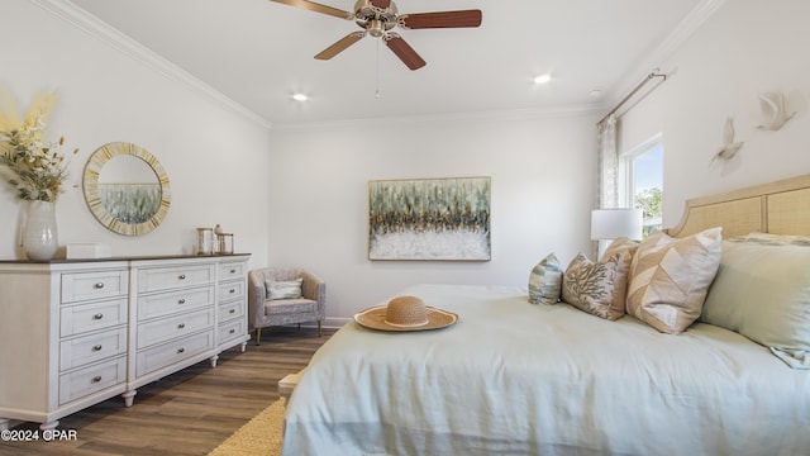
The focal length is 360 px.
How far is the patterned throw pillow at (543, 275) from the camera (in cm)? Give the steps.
Edge pixels: (549, 253), (545, 304)
True size ≈ 31.0 cm
Size in pixels = √((549 - 545)² + (304 - 253)²) = 51 px
Depth = focal length × true size / size in pixels = 360 × 31.0 / 51 = 218.8 cm
